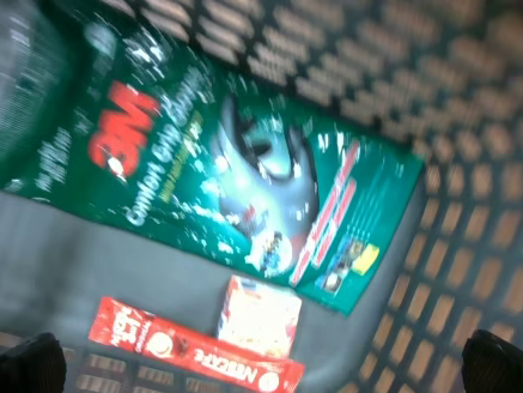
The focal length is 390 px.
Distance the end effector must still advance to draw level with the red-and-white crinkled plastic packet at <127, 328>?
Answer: 14.9 centimetres
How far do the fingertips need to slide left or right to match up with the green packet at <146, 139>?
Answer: left 8.2 centimetres
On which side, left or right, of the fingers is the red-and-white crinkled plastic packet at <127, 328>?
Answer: left
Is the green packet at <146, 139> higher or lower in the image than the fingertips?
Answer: higher
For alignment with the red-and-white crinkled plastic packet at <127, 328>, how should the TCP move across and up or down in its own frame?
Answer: left 10.2 centimetres, down 12.8 centimetres
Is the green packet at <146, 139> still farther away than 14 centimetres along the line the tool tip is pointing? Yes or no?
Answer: yes
